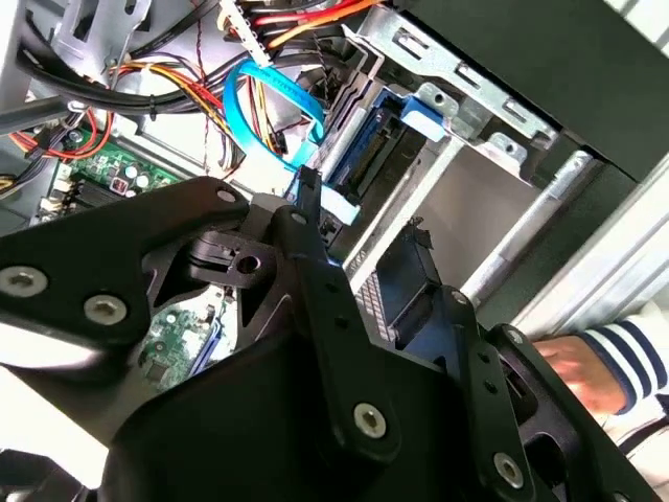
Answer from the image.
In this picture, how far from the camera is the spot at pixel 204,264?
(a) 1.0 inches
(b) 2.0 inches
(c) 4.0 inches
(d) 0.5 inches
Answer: (c)
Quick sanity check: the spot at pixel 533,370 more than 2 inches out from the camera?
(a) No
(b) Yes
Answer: (b)
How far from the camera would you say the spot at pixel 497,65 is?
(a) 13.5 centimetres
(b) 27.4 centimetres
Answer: (a)
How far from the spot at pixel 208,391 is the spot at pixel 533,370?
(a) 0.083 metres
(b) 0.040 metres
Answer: (a)
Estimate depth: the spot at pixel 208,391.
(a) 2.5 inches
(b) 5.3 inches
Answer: (a)
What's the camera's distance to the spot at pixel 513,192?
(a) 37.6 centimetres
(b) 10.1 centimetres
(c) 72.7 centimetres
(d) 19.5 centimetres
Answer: (d)
